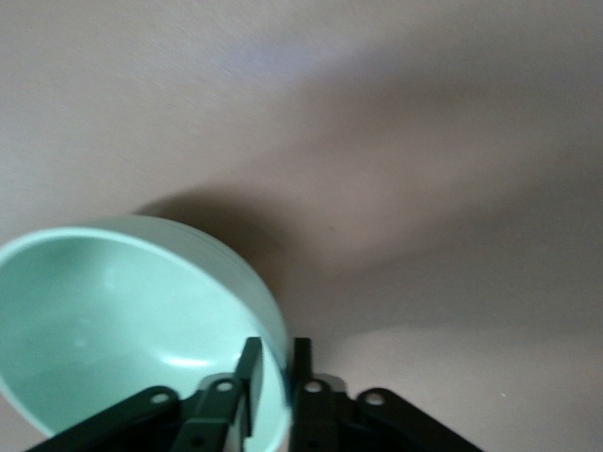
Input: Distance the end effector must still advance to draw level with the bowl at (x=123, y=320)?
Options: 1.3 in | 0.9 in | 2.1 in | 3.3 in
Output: 1.3 in
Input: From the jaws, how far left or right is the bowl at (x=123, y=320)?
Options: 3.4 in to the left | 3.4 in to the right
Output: 3.4 in to the left
